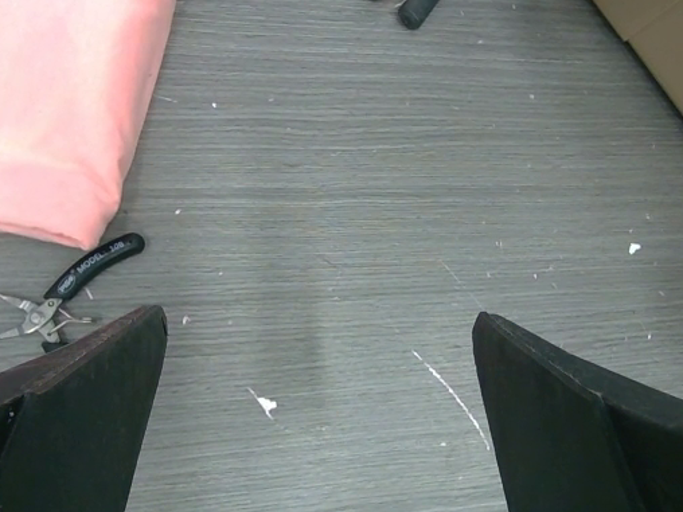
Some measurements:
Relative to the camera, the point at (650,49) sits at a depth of 38.2 cm.
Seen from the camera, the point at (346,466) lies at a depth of 31.3 cm.
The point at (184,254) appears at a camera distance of 31.2 cm.
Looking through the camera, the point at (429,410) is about 32.9 cm away.
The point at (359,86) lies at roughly 35.3 cm from the camera.
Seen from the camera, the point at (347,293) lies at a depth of 33.0 cm.
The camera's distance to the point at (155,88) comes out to 32.3 cm.
